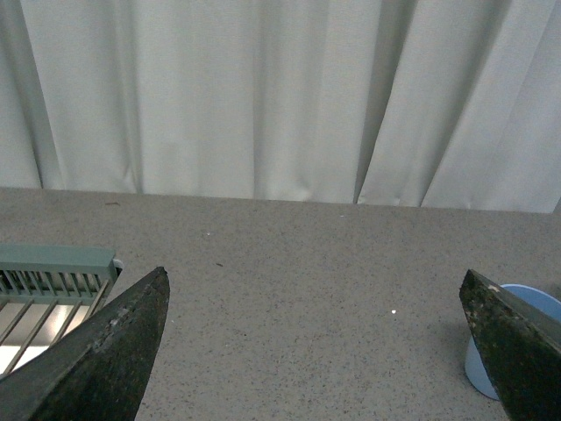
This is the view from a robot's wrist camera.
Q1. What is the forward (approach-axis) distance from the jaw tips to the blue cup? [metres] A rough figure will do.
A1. Approximately 0.17m

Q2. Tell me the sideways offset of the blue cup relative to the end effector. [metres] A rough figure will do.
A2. 0.26m right

